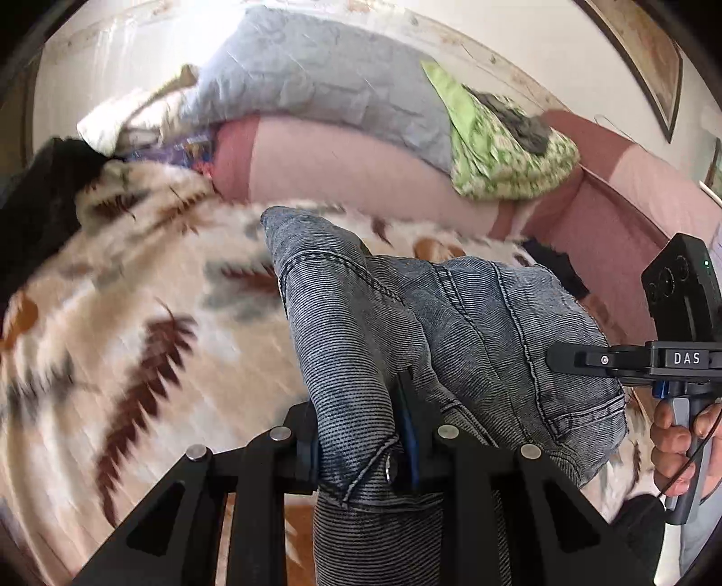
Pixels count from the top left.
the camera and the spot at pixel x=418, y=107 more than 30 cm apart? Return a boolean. true
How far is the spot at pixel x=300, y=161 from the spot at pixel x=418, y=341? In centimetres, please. Roughly 50.0 cm in a straight line.
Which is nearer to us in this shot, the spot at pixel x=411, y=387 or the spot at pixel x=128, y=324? The spot at pixel x=411, y=387 is closest.
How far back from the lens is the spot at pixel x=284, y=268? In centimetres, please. Depth: 12.5 cm.
